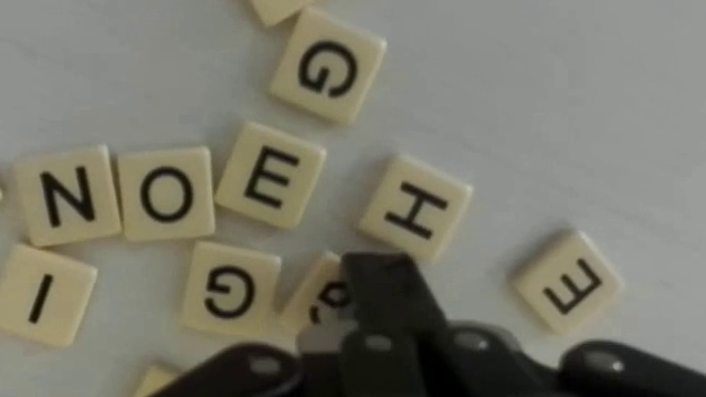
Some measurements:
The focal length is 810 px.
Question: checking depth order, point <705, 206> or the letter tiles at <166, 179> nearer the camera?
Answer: The letter tiles at <166, 179>

